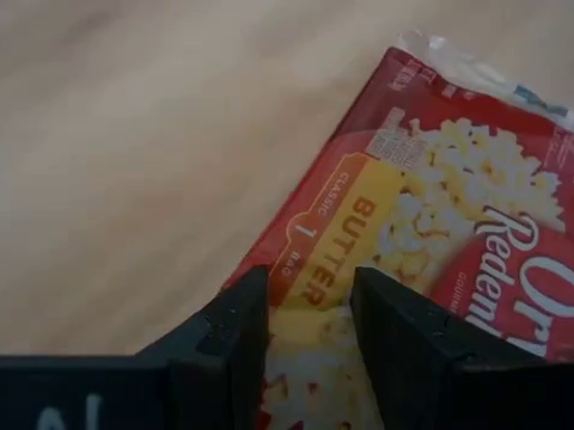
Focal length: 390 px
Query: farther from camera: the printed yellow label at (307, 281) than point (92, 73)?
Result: no
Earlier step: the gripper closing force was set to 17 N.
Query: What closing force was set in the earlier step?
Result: 17 N
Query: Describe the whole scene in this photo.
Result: A red popcorn packet in clear plastic wrap lies on a pale, wood-like surface. It has pictures of popcorn and a yellow band of text on it. Dark gripper fingers reach in from the bottom of the view, over part of the packet.
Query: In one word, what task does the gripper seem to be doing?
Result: Grasping
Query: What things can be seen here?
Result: A red popcorn packet, a pale surface and a dark gripper.
